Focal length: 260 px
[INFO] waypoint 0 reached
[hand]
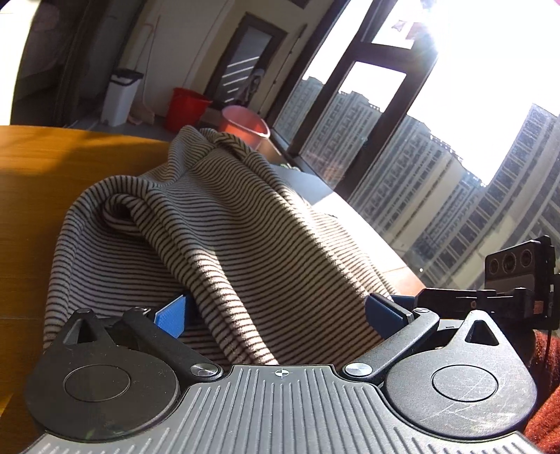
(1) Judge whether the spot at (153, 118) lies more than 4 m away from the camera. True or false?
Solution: false
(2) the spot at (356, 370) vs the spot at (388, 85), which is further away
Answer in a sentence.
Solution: Comparing how far the spot at (356, 370) and the spot at (388, 85) are from the camera, the farther is the spot at (388, 85).
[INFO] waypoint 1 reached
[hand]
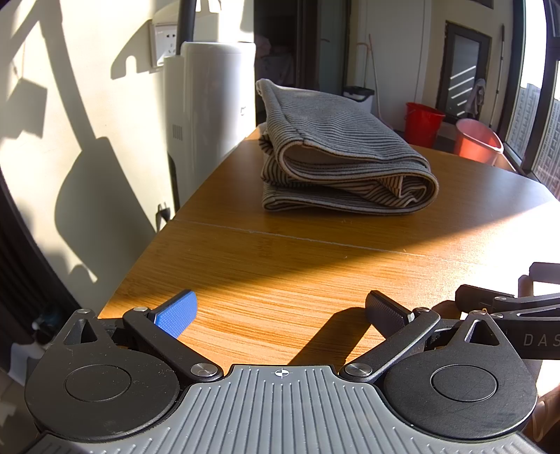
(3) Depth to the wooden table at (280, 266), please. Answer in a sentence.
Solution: The wooden table at (280, 266) sits 0.18 m from the camera.
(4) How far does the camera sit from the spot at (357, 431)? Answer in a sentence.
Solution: The camera sees the spot at (357, 431) at a depth of 0.04 m.
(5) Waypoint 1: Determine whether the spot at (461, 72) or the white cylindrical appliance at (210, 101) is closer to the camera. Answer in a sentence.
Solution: Of the white cylindrical appliance at (210, 101) and the spot at (461, 72), the one nearer the lens is the white cylindrical appliance at (210, 101).
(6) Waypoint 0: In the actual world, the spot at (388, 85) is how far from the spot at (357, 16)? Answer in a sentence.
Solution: The direct distance between the spot at (388, 85) and the spot at (357, 16) works out to 0.93 m.
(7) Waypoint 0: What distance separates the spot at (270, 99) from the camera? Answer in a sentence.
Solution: The z-distance from the camera to the spot at (270, 99) is 2.24 m.
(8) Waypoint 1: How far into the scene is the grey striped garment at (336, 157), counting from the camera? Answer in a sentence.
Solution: The depth of the grey striped garment at (336, 157) is 0.20 m.
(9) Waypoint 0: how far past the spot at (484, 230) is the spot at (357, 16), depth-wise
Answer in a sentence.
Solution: Subtracting the depth of the spot at (484, 230) from that of the spot at (357, 16) gives 0.65 m.
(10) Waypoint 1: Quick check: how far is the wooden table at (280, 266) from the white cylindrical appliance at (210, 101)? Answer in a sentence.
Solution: Between the wooden table at (280, 266) and the white cylindrical appliance at (210, 101), the distance is 0.24 m.
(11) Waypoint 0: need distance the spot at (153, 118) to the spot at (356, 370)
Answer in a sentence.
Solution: The direct distance between the spot at (153, 118) and the spot at (356, 370) works out to 2.12 m.
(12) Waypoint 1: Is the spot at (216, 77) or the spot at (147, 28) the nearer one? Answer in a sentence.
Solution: In the comparison between the spot at (216, 77) and the spot at (147, 28), the closer to the camera is the spot at (216, 77).
